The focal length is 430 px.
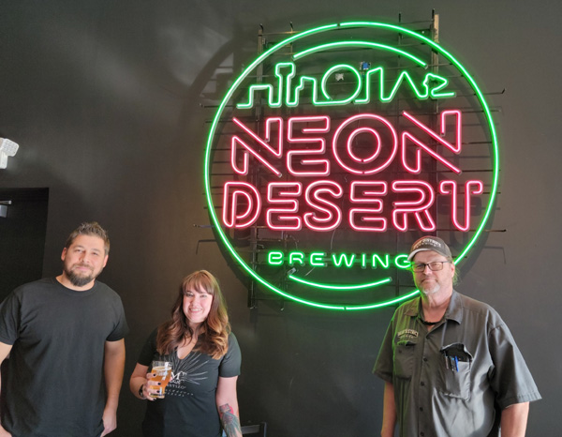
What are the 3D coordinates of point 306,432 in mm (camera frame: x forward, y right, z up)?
(3109, 185, -1538)

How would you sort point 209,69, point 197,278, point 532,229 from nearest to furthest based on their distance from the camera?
point 197,278
point 532,229
point 209,69

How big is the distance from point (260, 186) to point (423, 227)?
1218mm

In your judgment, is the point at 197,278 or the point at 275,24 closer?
the point at 197,278

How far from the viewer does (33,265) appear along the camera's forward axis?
12.8 feet

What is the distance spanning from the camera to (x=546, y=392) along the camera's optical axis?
2854 millimetres

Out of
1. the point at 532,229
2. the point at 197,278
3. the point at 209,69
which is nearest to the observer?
the point at 197,278

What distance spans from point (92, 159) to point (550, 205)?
3.53 metres

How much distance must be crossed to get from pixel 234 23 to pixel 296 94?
897 mm

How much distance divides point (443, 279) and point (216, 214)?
1839 millimetres

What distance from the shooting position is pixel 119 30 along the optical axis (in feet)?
12.3

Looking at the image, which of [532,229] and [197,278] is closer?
[197,278]

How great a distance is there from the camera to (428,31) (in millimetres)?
3193

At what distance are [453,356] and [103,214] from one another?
284 centimetres

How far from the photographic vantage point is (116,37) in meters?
3.73

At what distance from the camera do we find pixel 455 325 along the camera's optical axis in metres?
2.10

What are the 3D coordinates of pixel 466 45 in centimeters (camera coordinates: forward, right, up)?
(322, 138, 129)

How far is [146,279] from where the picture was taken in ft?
11.3

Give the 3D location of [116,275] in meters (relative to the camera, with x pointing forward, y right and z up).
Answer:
(3.49, -1.33, -0.46)

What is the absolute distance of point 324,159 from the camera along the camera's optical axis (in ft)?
10.2

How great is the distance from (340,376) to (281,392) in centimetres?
45

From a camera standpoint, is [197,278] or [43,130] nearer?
[197,278]

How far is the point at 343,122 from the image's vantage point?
311cm
